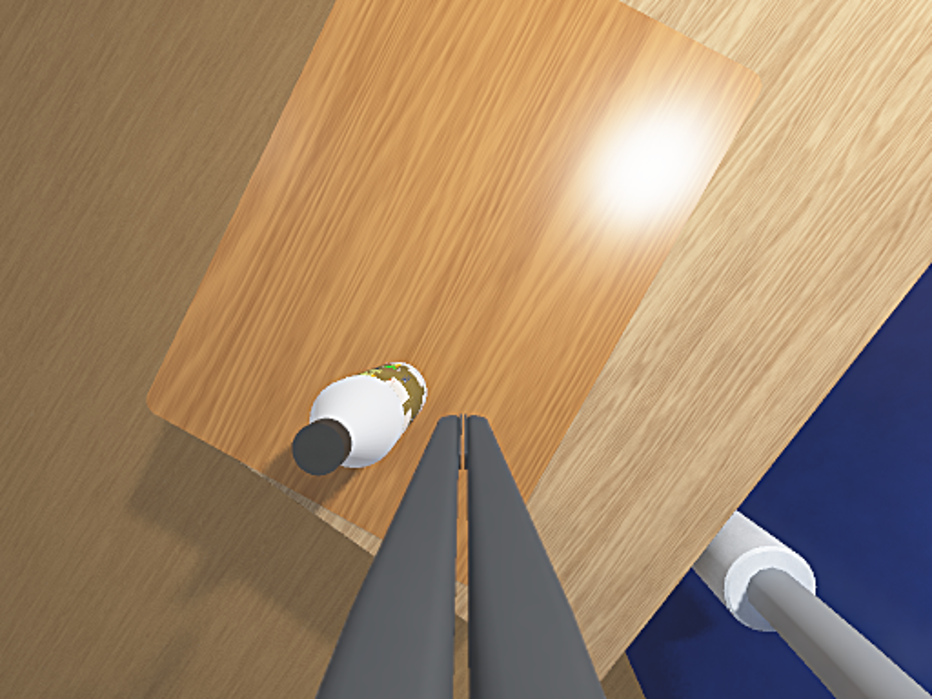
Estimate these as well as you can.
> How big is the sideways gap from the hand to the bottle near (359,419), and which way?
Approximately 7 cm to the left.
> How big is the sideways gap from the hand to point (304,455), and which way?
Approximately 9 cm to the left.
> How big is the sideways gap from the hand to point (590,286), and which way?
Approximately 13 cm to the right.
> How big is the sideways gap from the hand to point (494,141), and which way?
Approximately 3 cm to the right.
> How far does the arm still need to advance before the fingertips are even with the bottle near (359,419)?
10 cm along the approach axis.
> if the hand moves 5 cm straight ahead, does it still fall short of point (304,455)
yep
